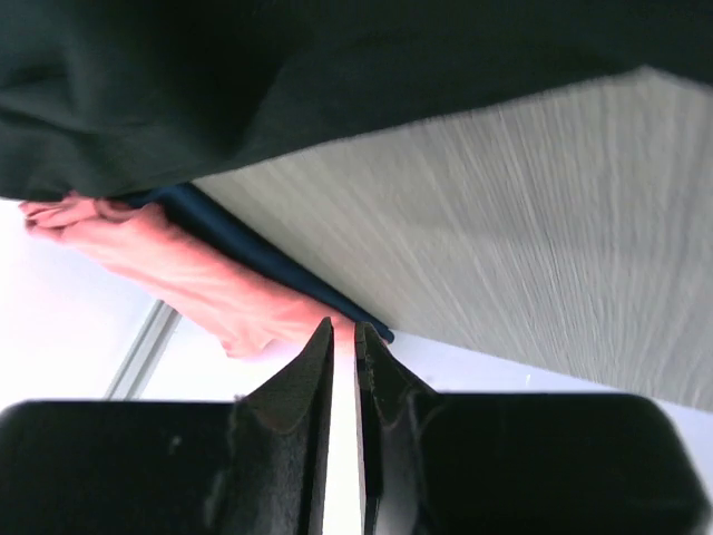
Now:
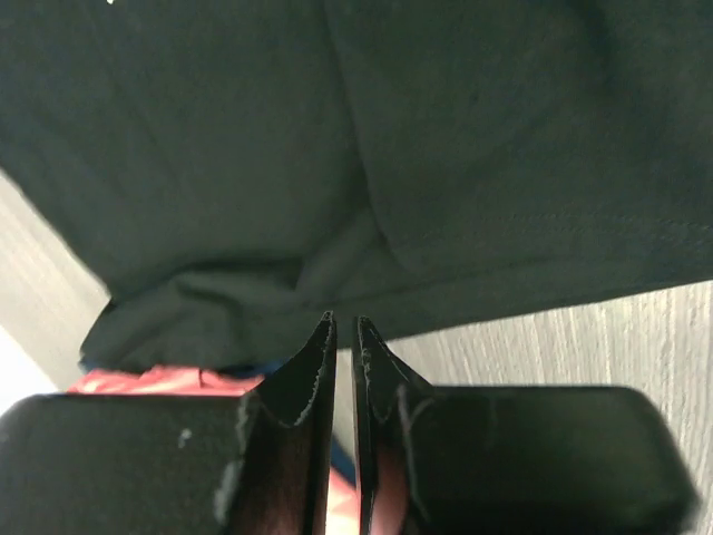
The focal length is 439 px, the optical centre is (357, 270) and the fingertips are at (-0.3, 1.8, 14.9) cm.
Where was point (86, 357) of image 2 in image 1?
out of view
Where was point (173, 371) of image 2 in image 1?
[77, 199]
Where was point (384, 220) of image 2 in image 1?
out of view
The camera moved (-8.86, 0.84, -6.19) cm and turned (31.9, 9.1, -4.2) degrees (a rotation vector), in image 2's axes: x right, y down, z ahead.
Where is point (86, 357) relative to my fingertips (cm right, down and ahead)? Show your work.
Match in image 1: out of view, so can't triangulate
Depth by eye: about 28.4 cm
Right of the camera: about -17.8 cm
Down from the camera: about 5.7 cm
From the fingertips = (right, down, depth) - fingertips = (-17.8, 5.7, 28.4) - (-0.3, 1.8, 14.9) = (-17.5, 3.9, 13.5) cm
Between the fingers? no
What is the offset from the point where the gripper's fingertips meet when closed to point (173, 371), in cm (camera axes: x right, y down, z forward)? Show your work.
Match in image 1: (77, 199)
Lens distortion: small
Without the rotation = (77, 199) rotated by (-31.9, -9.1, 4.2) degrees = (-58, 433)
Disparity in x = -58 - 173 = -231 px
Pixels from centre = -58 - 357 = -415 px
Depth = (focal length * move right - pixels from centre * move ahead) / disparity = (439 * (-8.86) - (-415) * (-6.19)) / (-231) = (-3889.54 - 2568.85) / (-231) = -6458.39 / (-231) = 28.0 cm
Right of the camera: about -11.9 cm
Down from the camera: about 6.5 cm
From the fingertips = (right, down, depth) - fingertips = (-11.9, 6.5, 28.0) - (-0.3, 1.8, 14.9) = (-11.6, 4.7, 13.1) cm
Between the fingers? no
